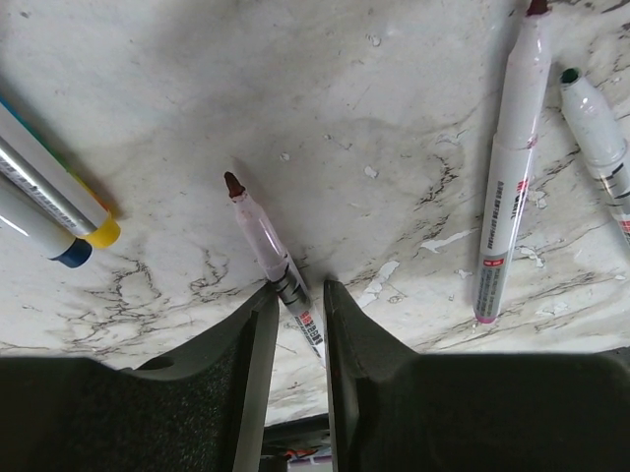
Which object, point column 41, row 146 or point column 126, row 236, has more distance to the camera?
Point column 126, row 236

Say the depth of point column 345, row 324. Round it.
10 centimetres

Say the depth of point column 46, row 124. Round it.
9 centimetres

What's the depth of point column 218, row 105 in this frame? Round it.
9 centimetres

